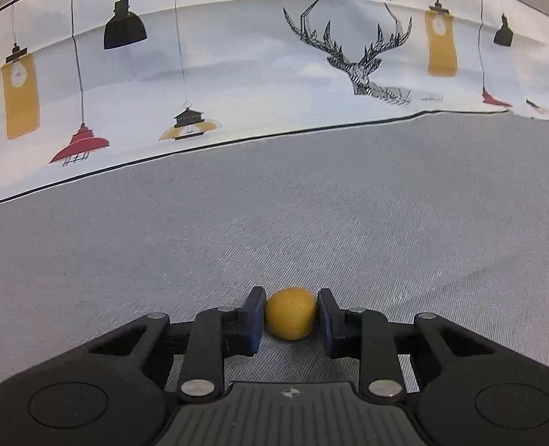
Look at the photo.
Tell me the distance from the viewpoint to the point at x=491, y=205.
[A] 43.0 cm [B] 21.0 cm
B
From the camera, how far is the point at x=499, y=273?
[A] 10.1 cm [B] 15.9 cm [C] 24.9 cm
B
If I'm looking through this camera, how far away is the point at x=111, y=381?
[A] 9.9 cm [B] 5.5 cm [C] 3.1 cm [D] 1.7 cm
B
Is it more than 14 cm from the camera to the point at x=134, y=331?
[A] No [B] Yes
A
